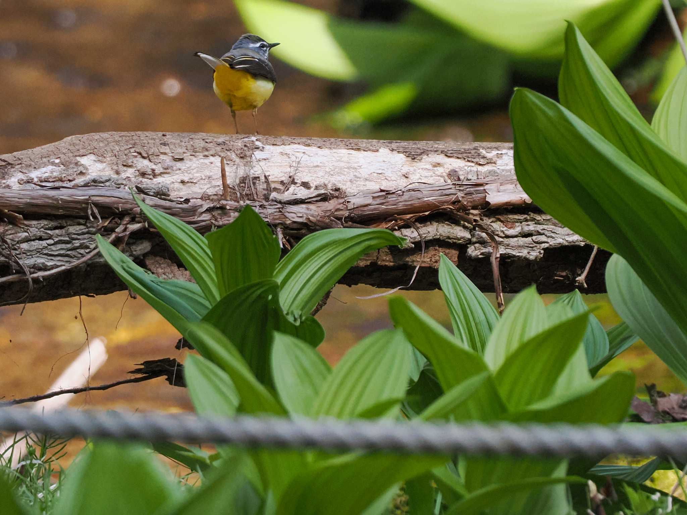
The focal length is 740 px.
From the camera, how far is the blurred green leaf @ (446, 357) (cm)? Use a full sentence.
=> The estimated depth of the blurred green leaf @ (446, 357) from the camera is 71.9 cm.
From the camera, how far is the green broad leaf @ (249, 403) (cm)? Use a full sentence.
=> The estimated depth of the green broad leaf @ (249, 403) from the camera is 68.1 cm.
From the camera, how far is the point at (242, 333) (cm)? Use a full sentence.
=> The estimated depth of the point at (242, 333) from the camera is 85.9 cm.
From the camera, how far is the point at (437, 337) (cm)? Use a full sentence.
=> The estimated depth of the point at (437, 337) from the camera is 70.9 cm.
